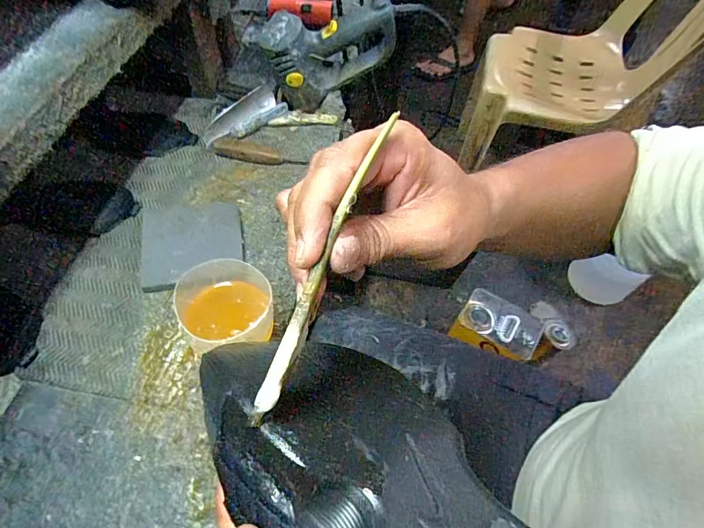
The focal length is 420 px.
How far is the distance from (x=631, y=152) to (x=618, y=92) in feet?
2.672

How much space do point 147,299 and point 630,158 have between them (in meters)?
0.482

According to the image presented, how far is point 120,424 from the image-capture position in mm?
401

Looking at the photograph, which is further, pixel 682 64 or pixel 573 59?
pixel 573 59

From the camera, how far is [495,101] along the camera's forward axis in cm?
104.1

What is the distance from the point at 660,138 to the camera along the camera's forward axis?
0.343 meters

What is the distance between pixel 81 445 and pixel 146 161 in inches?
15.43

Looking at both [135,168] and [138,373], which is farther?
[135,168]

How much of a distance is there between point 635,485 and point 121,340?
461 mm

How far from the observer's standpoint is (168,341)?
0.439 m

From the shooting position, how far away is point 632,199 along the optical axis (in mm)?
337

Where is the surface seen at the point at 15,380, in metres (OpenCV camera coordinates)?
(-0.355, 0.122, 0.415)

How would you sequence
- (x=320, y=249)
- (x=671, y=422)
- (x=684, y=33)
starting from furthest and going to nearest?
(x=684, y=33)
(x=671, y=422)
(x=320, y=249)

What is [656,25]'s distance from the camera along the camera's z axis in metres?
1.054

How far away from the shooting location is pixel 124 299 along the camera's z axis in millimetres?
458

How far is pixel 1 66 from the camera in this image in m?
0.394

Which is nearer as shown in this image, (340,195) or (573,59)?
(340,195)

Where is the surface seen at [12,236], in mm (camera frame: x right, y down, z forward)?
(-395, -32, 459)

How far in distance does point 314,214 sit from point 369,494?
11.5 centimetres

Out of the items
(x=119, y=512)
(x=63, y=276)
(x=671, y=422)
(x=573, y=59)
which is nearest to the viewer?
(x=671, y=422)

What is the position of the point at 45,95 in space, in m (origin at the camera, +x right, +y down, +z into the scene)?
(-0.296, -0.162, 0.381)

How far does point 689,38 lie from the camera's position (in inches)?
38.79

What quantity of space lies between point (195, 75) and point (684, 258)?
26.08 inches
